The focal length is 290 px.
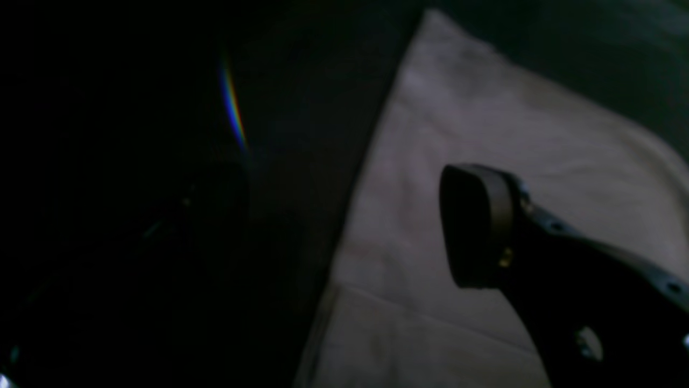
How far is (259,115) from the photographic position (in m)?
0.21

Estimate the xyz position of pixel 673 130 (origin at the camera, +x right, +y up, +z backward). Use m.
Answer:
(0.342, 0.070, -0.302)

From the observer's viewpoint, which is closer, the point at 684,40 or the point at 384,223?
the point at 384,223

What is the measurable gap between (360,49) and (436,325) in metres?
0.22

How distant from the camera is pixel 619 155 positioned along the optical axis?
0.29 metres

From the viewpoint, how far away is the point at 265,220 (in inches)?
8.08

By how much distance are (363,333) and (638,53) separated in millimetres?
396

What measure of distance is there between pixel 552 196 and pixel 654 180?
5.37 inches

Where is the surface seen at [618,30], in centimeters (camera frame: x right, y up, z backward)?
(27.8, 17.3, -29.7)

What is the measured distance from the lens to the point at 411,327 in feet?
0.71

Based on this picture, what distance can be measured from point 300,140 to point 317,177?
0.03 meters

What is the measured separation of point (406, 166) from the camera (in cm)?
22.7

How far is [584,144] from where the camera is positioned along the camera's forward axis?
276 millimetres

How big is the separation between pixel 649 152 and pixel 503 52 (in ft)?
0.64

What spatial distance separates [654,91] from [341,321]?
0.40m

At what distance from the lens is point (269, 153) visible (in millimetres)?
209

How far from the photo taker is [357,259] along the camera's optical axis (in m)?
0.21

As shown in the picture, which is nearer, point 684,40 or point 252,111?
point 252,111

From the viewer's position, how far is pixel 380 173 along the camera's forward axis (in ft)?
0.73

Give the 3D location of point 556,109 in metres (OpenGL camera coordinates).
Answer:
(0.193, 0.082, -0.272)

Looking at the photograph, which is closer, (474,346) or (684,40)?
(474,346)
